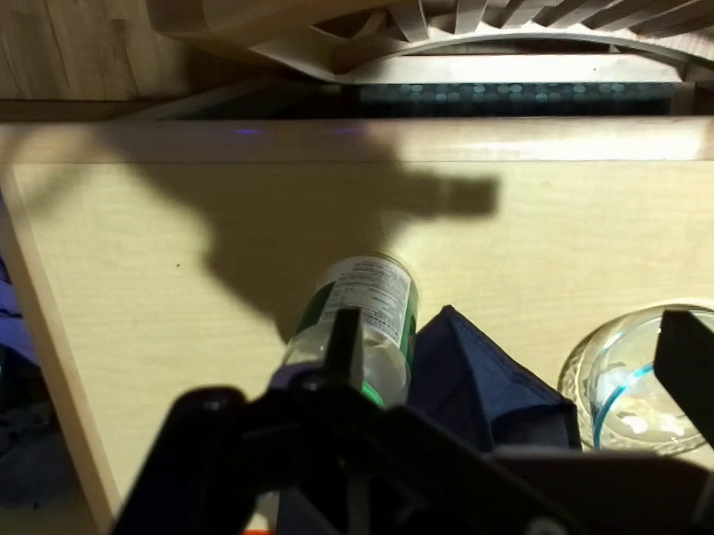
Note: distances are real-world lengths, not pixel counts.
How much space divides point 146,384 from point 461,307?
0.29 m

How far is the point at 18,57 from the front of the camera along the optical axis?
1.21 m

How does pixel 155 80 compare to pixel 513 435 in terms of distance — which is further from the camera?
pixel 155 80

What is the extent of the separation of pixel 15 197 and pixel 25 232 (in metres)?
0.03

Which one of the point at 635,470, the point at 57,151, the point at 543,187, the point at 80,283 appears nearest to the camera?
the point at 635,470

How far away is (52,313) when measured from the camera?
1.615 feet

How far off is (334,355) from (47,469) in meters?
0.88

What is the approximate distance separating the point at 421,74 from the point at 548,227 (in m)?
0.19

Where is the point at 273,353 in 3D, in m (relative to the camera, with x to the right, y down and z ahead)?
(-0.071, 0.074, 0.476)

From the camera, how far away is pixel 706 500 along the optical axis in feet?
0.23

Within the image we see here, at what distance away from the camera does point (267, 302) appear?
1.493 feet

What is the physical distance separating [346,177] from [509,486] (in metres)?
0.34

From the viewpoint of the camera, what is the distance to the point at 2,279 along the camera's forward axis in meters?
0.71

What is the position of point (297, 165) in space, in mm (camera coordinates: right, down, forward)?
(-42, -74, 403)

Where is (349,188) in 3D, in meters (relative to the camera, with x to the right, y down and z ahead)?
(-0.005, -0.058, 0.404)

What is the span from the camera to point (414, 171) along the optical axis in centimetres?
39.1

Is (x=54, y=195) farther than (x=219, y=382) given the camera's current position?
No

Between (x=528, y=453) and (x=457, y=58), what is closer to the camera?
(x=528, y=453)

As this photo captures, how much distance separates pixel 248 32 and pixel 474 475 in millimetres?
269

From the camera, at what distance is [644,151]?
36.2 centimetres

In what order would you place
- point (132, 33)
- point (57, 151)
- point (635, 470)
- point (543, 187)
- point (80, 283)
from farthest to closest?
point (132, 33)
point (80, 283)
point (57, 151)
point (543, 187)
point (635, 470)

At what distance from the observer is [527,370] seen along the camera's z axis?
442 millimetres

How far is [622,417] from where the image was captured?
448mm
